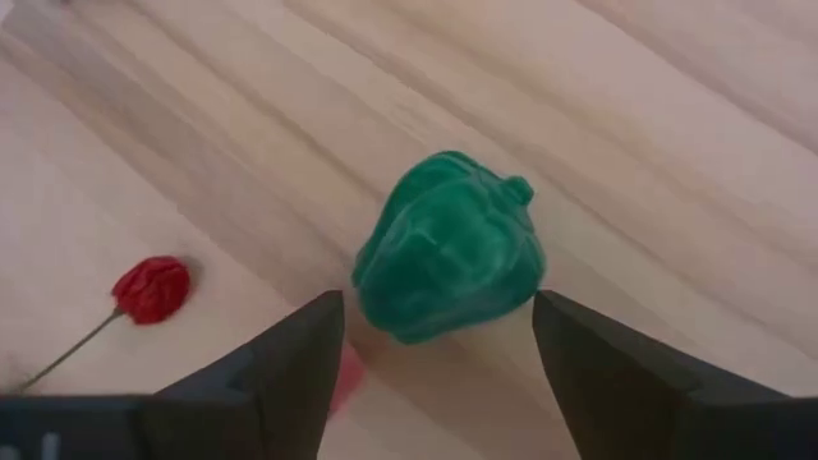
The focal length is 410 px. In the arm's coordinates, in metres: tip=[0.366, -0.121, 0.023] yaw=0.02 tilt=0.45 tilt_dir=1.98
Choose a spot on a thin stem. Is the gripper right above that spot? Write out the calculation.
Thin stem: pixel (86, 339)
Where the gripper would land: (446, 302)
Gap right in the image ≈ -0.145 m
Gap up in the image ≈ -0.021 m
Image right, in the arm's axes = (cos(yaw), sin(yaw)) = (cos(0.02), sin(0.02)) = (1.000, 0.020)
Image up, in the arm's axes = (-sin(yaw), cos(yaw)) = (-0.020, 1.000)
Move = gap right × image right + gap up × image up = -0.145 × (1.000, 0.020) + (-0.021) × (-0.020, 1.000) = (-0.145, -0.024) m
New position = tip + move = (0.366, -0.121) + (-0.145, -0.024) = (0.221, -0.145) m
Distance to move = √((-0.145)² + (-0.024)²) = 0.147 m
Lined up (within 0.02 m)? 0.147 ≥ 0.02, so no
